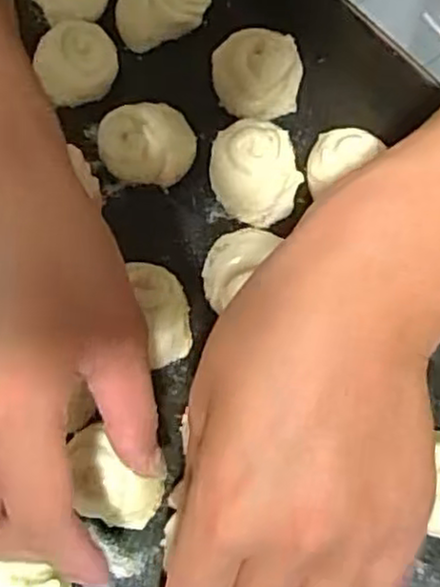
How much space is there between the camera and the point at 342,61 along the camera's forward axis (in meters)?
0.370

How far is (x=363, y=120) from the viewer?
1.190 ft

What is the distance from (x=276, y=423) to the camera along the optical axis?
0.209 metres

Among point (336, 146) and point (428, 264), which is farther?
point (336, 146)

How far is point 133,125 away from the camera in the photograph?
1.137ft

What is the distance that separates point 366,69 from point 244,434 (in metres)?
0.229

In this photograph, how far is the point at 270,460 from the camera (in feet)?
0.679

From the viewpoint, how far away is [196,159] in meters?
0.360

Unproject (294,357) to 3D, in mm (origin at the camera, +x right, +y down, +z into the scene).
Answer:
(22, 19, 215)

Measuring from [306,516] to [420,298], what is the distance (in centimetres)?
7.3

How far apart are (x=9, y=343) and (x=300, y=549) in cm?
10.5

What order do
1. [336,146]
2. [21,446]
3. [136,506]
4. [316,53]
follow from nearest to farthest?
1. [21,446]
2. [136,506]
3. [336,146]
4. [316,53]

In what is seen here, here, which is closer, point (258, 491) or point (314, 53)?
point (258, 491)

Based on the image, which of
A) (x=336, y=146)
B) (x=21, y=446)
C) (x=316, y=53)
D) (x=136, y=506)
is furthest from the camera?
(x=316, y=53)

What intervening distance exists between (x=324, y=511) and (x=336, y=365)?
4.2 centimetres

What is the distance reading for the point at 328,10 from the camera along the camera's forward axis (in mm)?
376

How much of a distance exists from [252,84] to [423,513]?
224 millimetres

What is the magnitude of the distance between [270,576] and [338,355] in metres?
0.069

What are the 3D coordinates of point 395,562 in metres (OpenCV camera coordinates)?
(0.054, 0.083, 0.222)

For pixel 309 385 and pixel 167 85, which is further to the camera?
pixel 167 85

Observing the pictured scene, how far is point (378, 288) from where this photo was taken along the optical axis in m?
0.217

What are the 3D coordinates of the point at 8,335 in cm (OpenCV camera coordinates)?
(-6.4, 1.3, 20.9)

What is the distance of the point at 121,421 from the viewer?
10.11 inches
